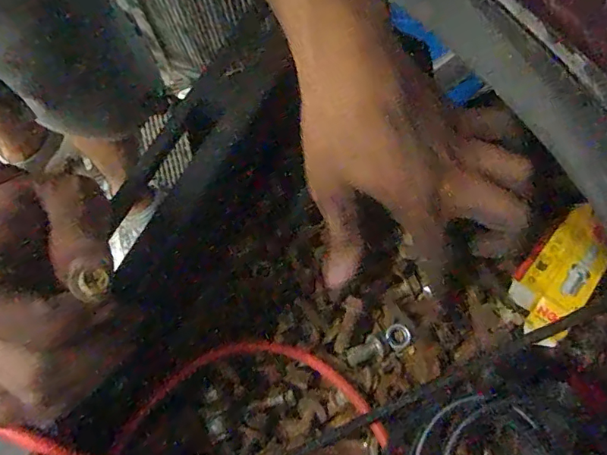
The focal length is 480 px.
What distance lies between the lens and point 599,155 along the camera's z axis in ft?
0.73

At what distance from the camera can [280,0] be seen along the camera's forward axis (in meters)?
0.26

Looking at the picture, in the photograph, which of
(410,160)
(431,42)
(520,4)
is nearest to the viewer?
(520,4)

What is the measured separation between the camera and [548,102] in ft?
0.72

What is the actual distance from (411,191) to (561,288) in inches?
4.90

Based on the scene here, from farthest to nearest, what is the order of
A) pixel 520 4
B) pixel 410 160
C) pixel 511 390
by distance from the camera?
pixel 511 390 → pixel 410 160 → pixel 520 4

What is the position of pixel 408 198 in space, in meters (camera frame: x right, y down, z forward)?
(0.060, -0.016, 0.269)

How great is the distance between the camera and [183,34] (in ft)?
3.91

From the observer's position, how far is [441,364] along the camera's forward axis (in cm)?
33.0

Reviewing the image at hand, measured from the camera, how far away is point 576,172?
0.23 metres

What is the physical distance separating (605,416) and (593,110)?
19.2 cm

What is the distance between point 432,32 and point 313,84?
0.226 ft

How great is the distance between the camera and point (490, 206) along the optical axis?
27.0 cm

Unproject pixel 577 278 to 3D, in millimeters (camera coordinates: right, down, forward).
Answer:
(178, 33, 301)

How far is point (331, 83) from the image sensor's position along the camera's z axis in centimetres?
25.9

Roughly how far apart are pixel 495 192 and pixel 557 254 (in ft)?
0.27

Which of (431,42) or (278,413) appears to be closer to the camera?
(431,42)

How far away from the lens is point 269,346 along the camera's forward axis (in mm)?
317

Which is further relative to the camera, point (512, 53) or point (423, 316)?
point (423, 316)

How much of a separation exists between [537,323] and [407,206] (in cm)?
11.8

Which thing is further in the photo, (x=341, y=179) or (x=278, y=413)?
(x=278, y=413)

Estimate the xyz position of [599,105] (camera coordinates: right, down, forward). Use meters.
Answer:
(0.131, -0.054, 0.206)

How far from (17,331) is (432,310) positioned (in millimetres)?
253
